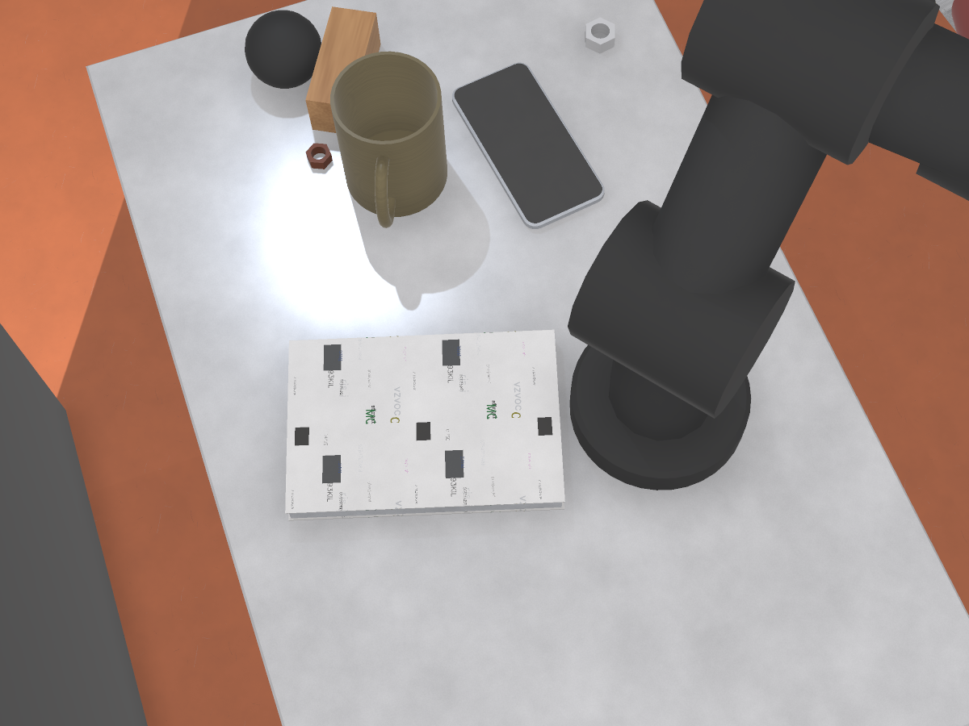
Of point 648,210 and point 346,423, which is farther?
point 346,423

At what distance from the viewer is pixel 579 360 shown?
1.114 metres

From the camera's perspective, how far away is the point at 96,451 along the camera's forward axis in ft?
6.011

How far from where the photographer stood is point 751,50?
82.6 centimetres

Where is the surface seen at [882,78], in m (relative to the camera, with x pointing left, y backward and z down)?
(-0.222, -0.799, -0.159)

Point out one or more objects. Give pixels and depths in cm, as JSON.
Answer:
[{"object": "mug", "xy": [388, 113], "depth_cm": 121.5}]

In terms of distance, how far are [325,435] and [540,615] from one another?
0.216 meters

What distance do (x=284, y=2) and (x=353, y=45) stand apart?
94.7 centimetres

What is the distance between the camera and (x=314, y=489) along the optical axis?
1.091 meters

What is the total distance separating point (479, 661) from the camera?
3.452 ft

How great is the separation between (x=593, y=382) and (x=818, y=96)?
348 mm

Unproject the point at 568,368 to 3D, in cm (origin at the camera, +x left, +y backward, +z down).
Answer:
(-6.7, -114.8, 0.4)

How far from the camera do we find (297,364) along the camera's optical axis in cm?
113.4

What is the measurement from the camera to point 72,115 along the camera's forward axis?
204.4 centimetres

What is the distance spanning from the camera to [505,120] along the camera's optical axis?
4.054 feet

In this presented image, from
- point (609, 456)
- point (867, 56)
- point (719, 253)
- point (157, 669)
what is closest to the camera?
point (867, 56)

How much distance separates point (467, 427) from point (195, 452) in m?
0.806

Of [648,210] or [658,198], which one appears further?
[658,198]
